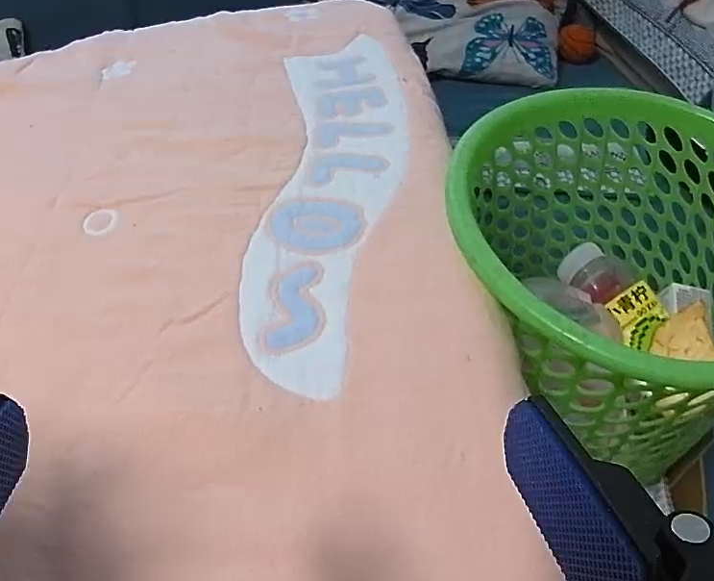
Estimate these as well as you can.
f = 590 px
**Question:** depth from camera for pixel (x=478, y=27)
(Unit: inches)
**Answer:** 43 in.

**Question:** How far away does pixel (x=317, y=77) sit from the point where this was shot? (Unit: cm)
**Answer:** 49 cm.

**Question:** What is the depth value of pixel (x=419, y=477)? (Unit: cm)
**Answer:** 23 cm.

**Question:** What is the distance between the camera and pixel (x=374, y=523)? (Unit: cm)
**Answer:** 21 cm.

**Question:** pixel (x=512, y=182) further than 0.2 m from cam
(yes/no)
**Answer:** Yes.

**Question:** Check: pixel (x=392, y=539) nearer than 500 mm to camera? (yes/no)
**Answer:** Yes.

